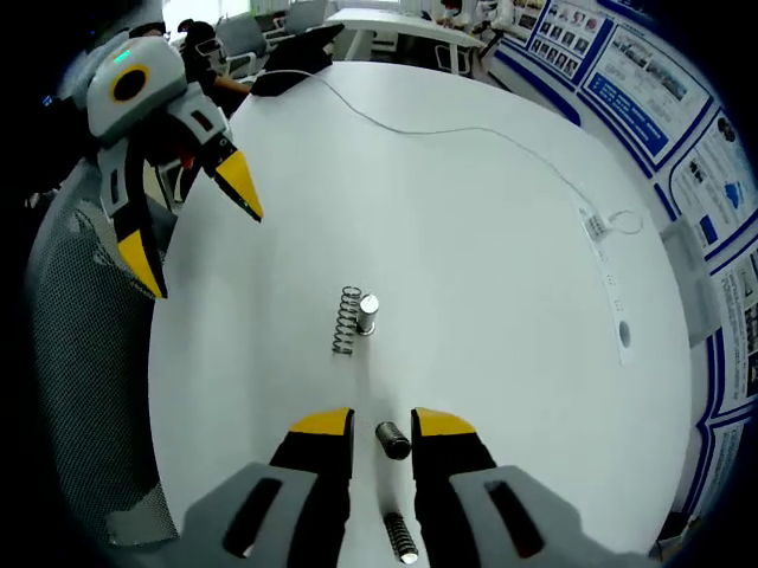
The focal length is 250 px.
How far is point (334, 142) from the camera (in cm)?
27.8
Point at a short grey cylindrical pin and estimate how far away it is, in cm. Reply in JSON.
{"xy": [370, 302], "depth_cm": 14.6}
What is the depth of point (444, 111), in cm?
34.8
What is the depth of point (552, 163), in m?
0.350
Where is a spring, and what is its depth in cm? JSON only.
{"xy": [346, 326], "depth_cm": 19.6}
